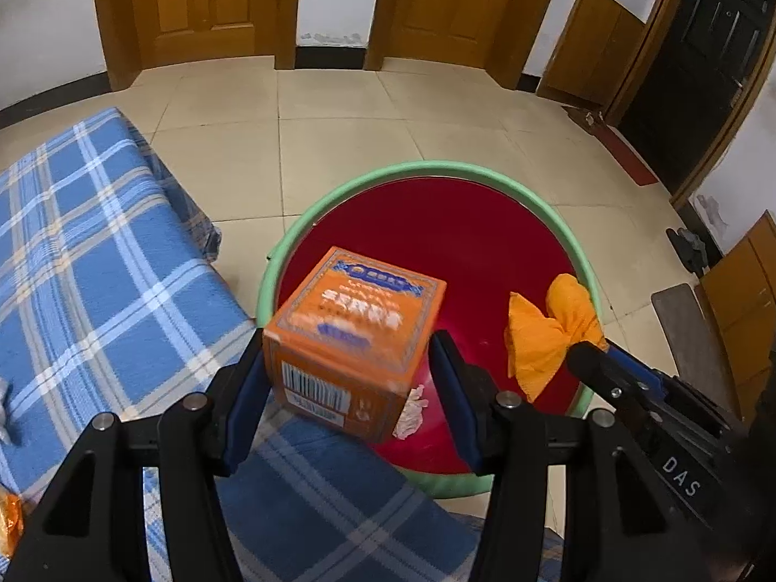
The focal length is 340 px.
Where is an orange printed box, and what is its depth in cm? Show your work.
Location: (344, 345)
Edges: (277, 312), (417, 365)
Span in the image = sqrt((417 - 277)^2 + (365 - 312)^2) = 150 px
Real span ≈ 4.2 cm
Depth = focal length * real span / span in the image = 340 * 4.2 / 150 = 9.5 cm
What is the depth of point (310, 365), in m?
0.088
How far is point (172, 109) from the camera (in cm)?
117.8
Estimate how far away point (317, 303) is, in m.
0.096
